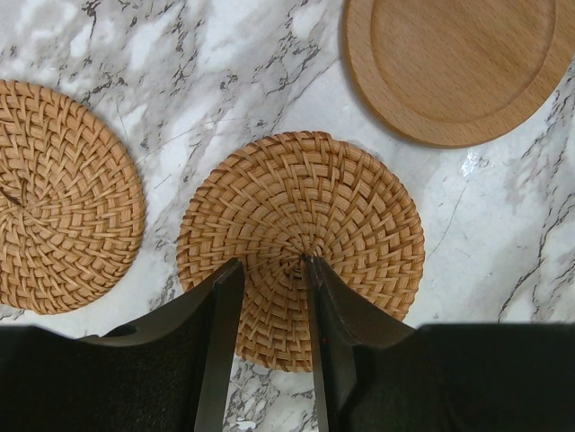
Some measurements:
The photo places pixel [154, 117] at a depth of 146 mm.
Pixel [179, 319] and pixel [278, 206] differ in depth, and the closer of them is pixel [179, 319].
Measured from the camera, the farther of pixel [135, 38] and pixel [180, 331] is pixel [135, 38].
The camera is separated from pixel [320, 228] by 149 mm.
